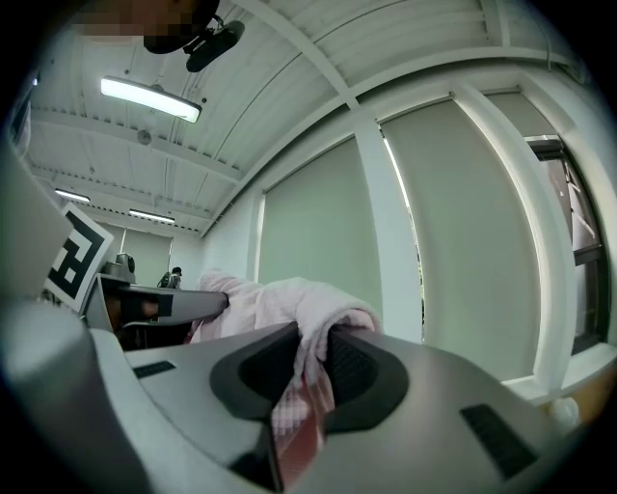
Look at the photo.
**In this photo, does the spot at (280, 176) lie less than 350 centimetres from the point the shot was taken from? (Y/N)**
Y

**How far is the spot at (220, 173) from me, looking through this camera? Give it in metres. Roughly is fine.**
Approximately 1.81 metres

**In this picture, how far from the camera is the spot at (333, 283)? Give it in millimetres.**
Approximately 1113 millimetres

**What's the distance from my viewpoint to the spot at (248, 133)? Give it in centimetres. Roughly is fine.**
Approximately 144 centimetres

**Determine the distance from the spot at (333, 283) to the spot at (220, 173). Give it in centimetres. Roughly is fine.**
Approximately 220 centimetres

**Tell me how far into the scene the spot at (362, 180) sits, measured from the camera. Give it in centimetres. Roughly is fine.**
Approximately 109 centimetres

